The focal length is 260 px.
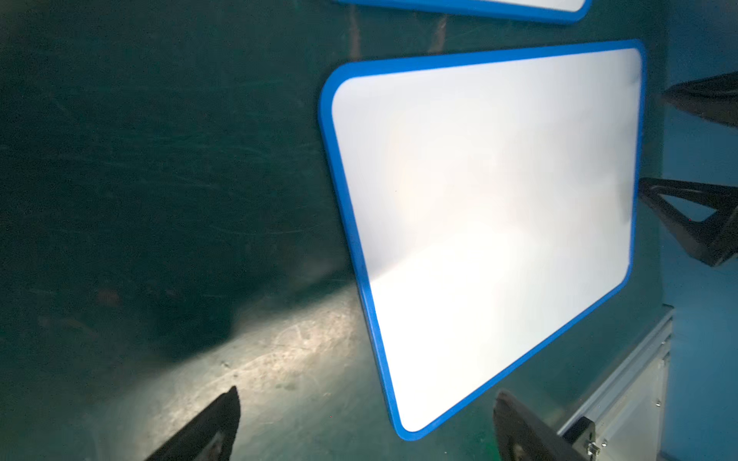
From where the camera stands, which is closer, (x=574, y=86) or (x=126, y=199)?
(x=126, y=199)

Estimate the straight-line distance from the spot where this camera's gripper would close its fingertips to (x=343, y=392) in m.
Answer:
0.065

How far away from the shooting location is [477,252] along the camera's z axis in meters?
0.179

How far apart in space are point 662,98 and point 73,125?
43.5 cm

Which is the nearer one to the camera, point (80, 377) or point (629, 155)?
point (80, 377)

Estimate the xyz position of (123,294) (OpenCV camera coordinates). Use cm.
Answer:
(-9.5, 1.8, 10.1)

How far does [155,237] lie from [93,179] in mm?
26

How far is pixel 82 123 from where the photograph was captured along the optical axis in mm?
89

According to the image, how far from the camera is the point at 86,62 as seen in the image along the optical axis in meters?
0.087

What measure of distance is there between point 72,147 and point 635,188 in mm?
409

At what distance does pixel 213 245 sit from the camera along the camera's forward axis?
11.2cm

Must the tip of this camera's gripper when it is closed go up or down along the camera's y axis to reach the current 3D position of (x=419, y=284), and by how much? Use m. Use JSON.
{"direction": "up", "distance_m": 0.026}

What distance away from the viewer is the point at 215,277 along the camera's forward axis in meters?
0.114

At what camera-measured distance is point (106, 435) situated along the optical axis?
10.6 centimetres

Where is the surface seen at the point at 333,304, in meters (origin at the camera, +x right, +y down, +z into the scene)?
(-0.017, 0.031, 0.140)

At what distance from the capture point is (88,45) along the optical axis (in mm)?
87

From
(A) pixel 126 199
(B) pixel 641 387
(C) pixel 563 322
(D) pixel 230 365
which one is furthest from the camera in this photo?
(B) pixel 641 387

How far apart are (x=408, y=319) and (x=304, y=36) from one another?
14.9cm

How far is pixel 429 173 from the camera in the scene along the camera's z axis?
0.152 metres

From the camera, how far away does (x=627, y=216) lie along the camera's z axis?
26.0cm

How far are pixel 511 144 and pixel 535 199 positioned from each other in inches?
1.88

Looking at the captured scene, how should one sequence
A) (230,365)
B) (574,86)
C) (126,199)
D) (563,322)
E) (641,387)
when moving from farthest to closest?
(641,387)
(563,322)
(574,86)
(230,365)
(126,199)

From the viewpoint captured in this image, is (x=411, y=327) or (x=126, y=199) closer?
(x=126, y=199)

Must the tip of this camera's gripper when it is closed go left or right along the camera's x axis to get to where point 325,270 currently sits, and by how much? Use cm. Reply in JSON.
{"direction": "left", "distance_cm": 2.1}

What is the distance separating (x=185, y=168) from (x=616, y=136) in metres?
0.327

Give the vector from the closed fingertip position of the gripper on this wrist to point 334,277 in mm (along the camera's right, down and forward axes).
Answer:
(-16, -34, 42)

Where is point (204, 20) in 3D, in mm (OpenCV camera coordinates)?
(-61, -80, 99)
